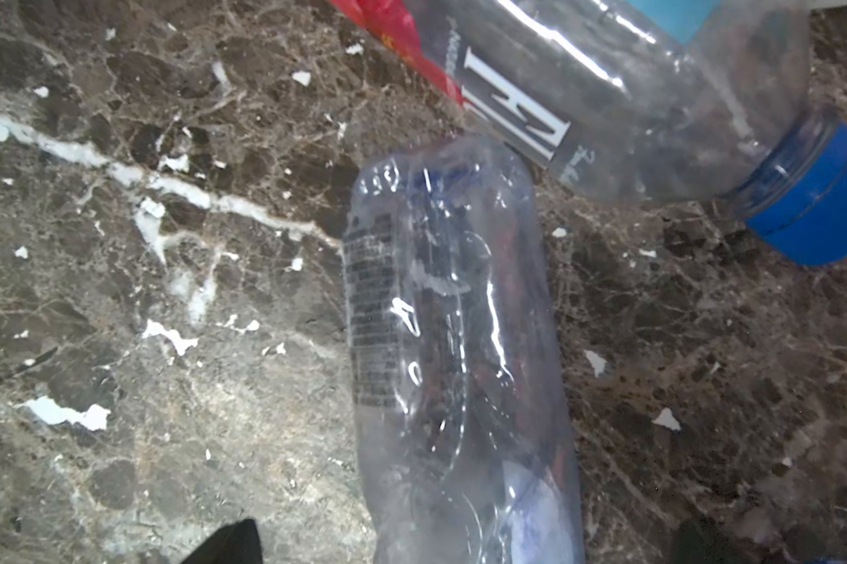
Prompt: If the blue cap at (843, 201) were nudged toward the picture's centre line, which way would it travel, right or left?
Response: Left.

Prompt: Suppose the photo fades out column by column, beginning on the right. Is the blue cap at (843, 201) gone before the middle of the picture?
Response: Yes.

